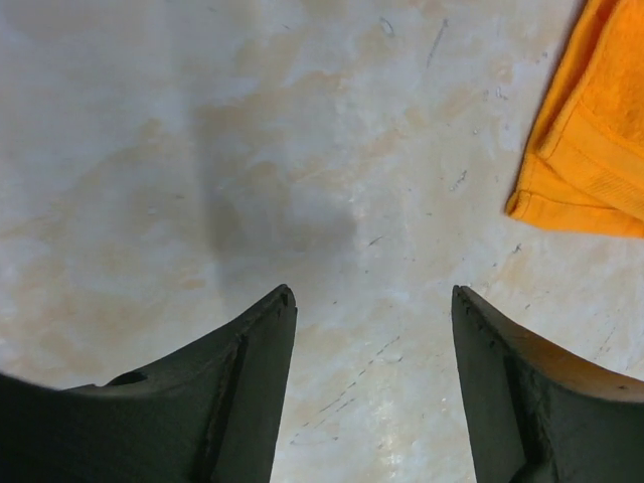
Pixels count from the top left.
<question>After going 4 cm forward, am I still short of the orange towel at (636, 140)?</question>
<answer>Yes</answer>
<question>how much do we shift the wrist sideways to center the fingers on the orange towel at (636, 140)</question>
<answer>Right 12.9 cm</answer>
